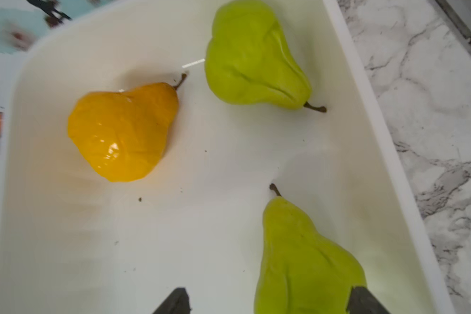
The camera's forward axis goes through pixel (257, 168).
Estimate the position of the orange pear with respect to the gripper's fingertips: three numbers x, y, z in cm, camera axes x right, y down, z forward.

-10.1, -7.4, 7.6

